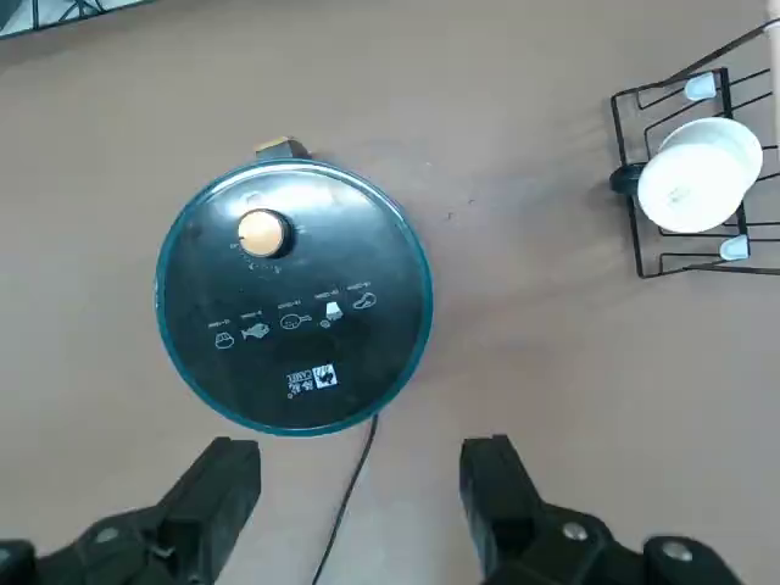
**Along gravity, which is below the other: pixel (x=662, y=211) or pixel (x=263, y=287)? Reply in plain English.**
Of pixel (x=662, y=211) and pixel (x=263, y=287), pixel (x=662, y=211) is lower.

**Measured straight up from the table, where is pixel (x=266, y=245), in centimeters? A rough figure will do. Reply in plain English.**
Relative to the table, the height of pixel (x=266, y=245) is 28 centimetres.

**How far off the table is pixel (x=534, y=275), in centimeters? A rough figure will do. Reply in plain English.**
Relative to the table, the height of pixel (x=534, y=275) is 0 centimetres.

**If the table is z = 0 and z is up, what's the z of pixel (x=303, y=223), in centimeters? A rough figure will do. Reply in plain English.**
Measured up from the table, pixel (x=303, y=223) is at 26 centimetres.

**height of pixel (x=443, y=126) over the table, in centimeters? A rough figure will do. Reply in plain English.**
Measured up from the table, pixel (x=443, y=126) is at 0 centimetres.

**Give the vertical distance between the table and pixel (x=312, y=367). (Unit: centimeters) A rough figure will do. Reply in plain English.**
Relative to the table, the height of pixel (x=312, y=367) is 26 centimetres.

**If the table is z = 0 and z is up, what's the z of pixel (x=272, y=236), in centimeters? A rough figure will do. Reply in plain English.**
Relative to the table, the height of pixel (x=272, y=236) is 28 centimetres.

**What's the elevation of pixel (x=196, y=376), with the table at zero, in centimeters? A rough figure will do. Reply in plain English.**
Measured up from the table, pixel (x=196, y=376) is at 26 centimetres.

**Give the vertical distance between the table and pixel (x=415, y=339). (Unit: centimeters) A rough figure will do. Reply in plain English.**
Pixel (x=415, y=339) is 26 centimetres above the table.

